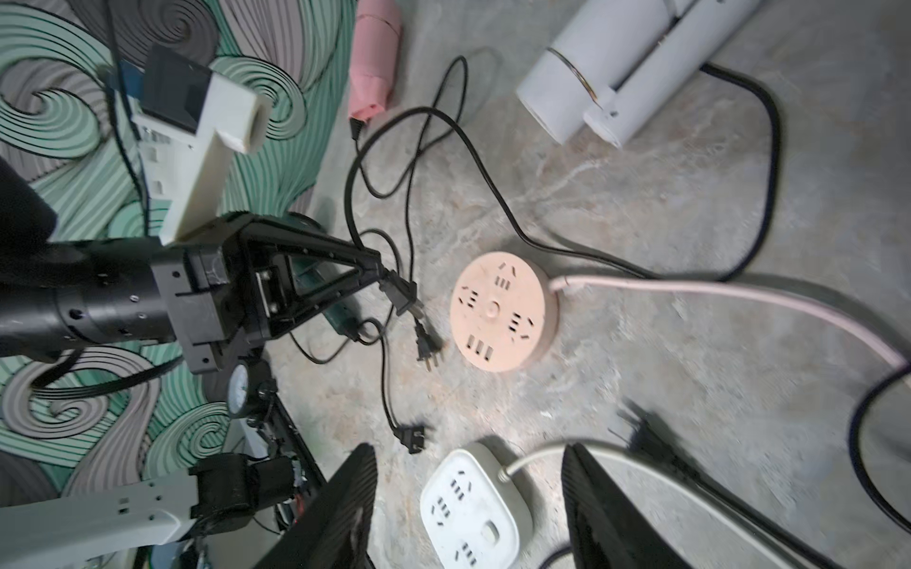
which way to nudge the arm for the black plug at (409,435), left or right
Left.

Advance the TCP 10 inches along its approach direction: would it remain short of the black plug at (409,435)? (yes/no)
No.

